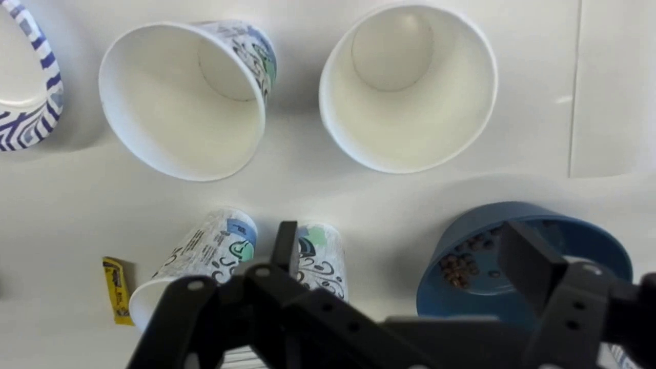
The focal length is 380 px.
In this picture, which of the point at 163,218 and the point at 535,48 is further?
the point at 163,218

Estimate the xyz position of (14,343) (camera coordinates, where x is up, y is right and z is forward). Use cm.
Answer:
(-21.8, -44.1, 52.4)

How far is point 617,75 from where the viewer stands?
11.26 inches

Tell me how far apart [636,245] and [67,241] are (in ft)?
1.947

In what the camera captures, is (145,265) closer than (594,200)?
No

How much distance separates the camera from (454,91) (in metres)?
0.230

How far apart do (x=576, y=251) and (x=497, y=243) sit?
0.219 ft

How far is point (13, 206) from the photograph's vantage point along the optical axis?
0.394 m

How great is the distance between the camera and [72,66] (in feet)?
1.018

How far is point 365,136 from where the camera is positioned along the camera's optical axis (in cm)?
22.8

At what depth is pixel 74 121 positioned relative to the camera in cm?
33.7

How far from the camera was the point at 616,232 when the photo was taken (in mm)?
363

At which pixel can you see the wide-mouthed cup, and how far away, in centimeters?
[410,87], 29.5 centimeters

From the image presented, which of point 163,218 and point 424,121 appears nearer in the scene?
point 424,121

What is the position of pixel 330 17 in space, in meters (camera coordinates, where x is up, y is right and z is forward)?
(0.126, 0.000, 0.278)

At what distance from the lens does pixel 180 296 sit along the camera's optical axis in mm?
103

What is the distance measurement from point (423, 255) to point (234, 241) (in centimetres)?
19.5

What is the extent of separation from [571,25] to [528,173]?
12.3cm
